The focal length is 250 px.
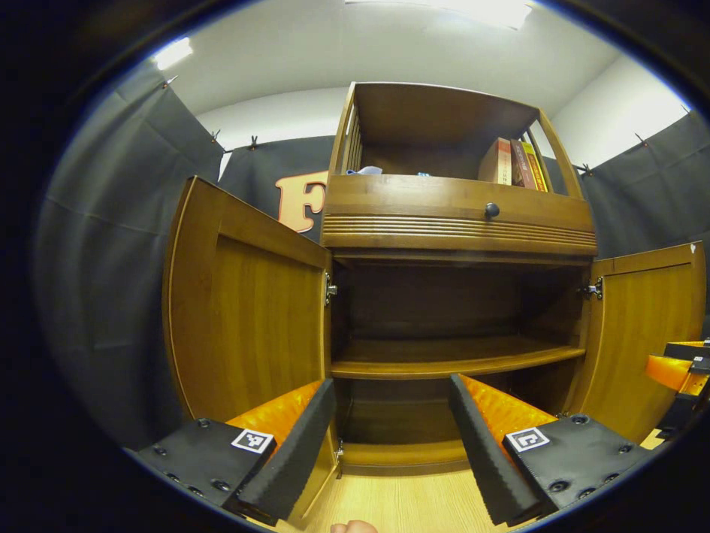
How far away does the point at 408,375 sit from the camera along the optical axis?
355mm

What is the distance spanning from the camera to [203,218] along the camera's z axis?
130mm

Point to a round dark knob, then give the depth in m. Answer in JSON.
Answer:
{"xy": [491, 211], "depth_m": 0.343}

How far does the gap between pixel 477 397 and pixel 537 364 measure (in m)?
0.38

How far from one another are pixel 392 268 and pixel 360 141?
50.8cm

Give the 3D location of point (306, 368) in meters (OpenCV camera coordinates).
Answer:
(-0.068, 0.153, 0.291)

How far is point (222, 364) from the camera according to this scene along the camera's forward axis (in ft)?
0.48

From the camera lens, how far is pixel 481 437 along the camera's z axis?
6.3cm

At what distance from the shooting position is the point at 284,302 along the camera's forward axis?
250 millimetres

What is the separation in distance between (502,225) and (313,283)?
12.98 inches

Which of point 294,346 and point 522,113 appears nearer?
point 294,346

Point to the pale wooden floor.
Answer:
[405,504]

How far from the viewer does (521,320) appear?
613 mm

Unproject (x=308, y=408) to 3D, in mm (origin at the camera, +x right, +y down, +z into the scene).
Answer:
(-27, 82, 102)

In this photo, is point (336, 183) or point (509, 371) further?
point (509, 371)

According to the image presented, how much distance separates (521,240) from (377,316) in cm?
47.6

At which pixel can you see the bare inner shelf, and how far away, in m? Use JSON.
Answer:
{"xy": [450, 362], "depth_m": 0.401}

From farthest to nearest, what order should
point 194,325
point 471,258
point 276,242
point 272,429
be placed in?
point 471,258
point 276,242
point 194,325
point 272,429

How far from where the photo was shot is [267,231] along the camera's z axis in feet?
0.69

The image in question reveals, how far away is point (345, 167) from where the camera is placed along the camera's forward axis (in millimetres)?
530
